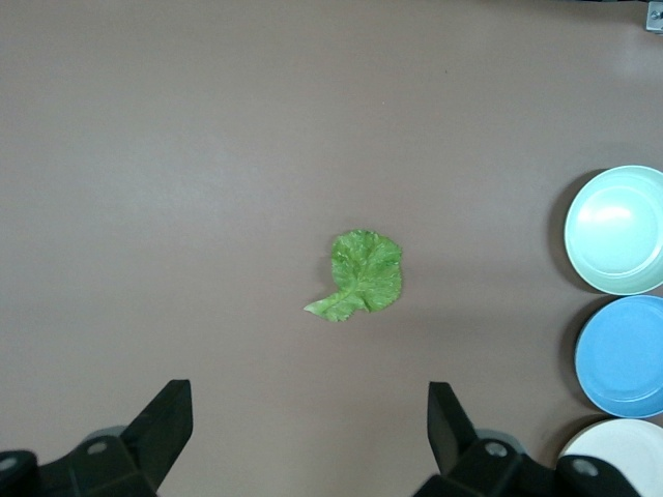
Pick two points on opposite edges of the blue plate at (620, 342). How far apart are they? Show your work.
True span ≈ 18.8 cm
Edges: (618, 299), (618, 415)
Span in the image = 415 − 299 = 116 px
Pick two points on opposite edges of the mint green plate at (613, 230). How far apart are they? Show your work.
True span ≈ 19.0 cm
Edges: (613, 169), (613, 293)
Span in the image = 293 − 169 = 124 px
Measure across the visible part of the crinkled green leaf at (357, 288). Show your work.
True span ≈ 14.4 cm
Edges: (343, 320), (381, 235)
Span in the image = √((381 − 343)² + (320 − 235)²) = 93 px
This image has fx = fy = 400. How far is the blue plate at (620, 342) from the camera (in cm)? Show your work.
Depth = focal length × true span / span in the image = 400 × 18.8 / 116 = 64.8 cm
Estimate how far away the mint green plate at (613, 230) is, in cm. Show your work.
Depth = focal length × true span / span in the image = 400 × 19.0 / 124 = 61.3 cm
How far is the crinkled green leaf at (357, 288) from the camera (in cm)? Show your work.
Depth = focal length × true span / span in the image = 400 × 14.4 / 93 = 61.9 cm
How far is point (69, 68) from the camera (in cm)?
59.9
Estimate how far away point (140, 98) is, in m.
0.604
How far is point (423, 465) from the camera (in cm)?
65.5
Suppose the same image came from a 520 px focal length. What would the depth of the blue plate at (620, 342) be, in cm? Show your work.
Depth = focal length × true span / span in the image = 520 × 18.8 / 116 = 84.3 cm
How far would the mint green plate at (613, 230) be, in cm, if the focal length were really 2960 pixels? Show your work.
Depth = focal length × true span / span in the image = 2960 × 19.0 / 124 = 453.5 cm
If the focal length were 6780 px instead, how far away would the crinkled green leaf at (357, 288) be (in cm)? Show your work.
Depth = focal length × true span / span in the image = 6780 × 14.4 / 93 = 1049.8 cm
